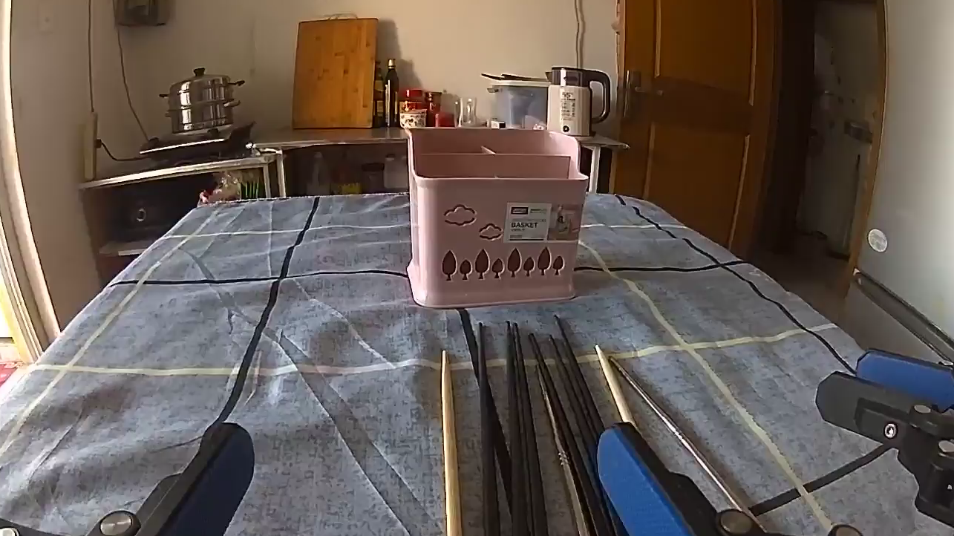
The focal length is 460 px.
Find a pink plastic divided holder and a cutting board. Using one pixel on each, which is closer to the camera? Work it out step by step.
Pink plastic divided holder: at (497, 196), depth ~ 35.5 cm
Cutting board: at (335, 52), depth ~ 152.2 cm
Depths: 35.5 < 152.2
Closer: pink plastic divided holder
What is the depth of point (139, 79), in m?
1.454
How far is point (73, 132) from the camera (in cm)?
111.0
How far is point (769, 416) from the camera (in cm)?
24.1
